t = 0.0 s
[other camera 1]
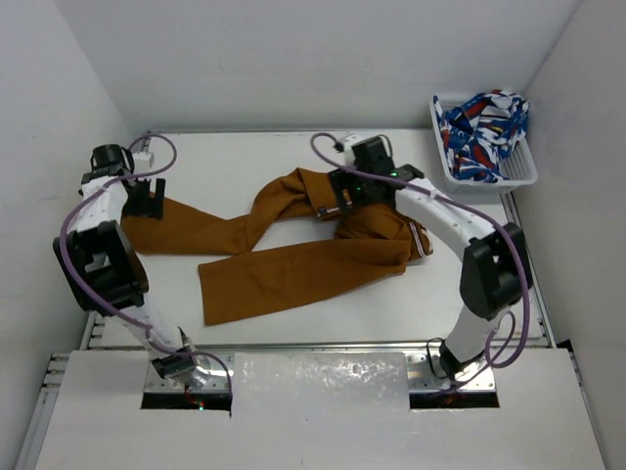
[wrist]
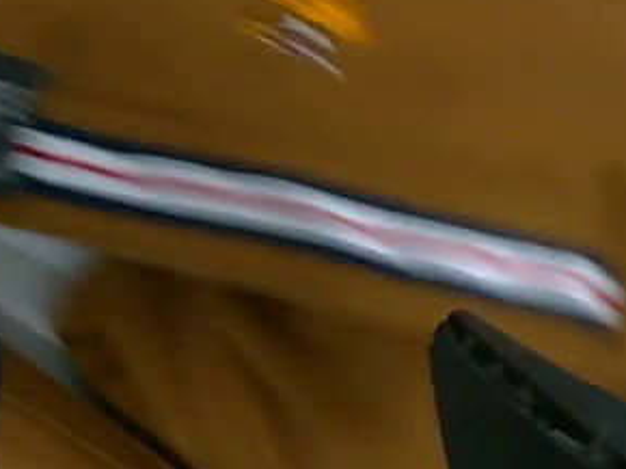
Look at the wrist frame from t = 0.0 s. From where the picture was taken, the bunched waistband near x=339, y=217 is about 227 millimeters away.
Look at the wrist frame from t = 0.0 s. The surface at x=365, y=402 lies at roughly 274 millimeters from the camera.
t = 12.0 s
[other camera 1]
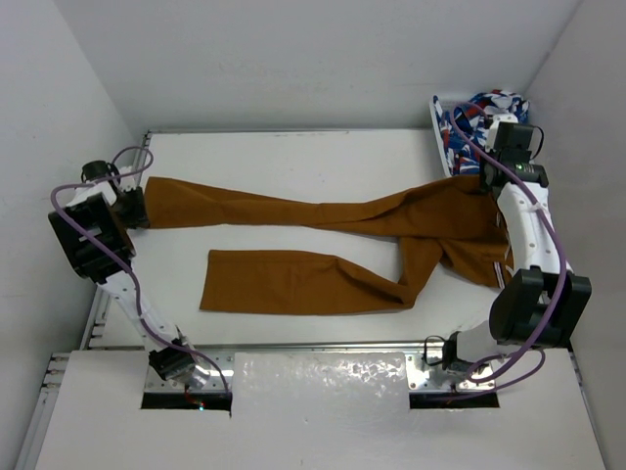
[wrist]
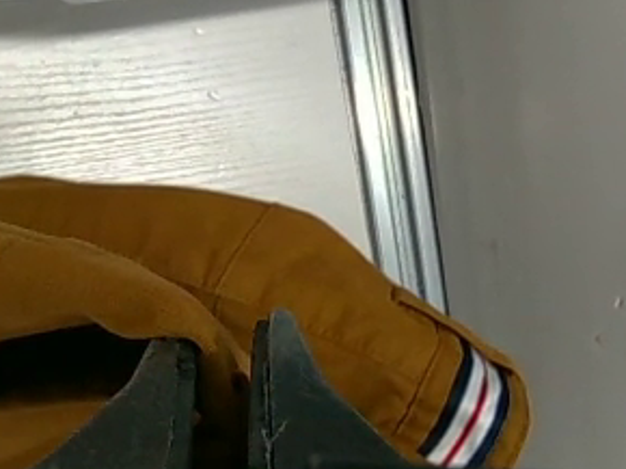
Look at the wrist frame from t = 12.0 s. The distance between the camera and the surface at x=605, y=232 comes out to 359 millimeters.
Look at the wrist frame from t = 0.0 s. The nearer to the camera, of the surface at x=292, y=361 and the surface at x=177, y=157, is the surface at x=177, y=157.
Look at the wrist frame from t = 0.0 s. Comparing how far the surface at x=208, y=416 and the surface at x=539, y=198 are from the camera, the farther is the surface at x=208, y=416.
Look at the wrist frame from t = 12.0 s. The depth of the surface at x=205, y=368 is 119 millimeters.
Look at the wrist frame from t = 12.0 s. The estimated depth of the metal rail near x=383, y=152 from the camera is 420 millimeters.
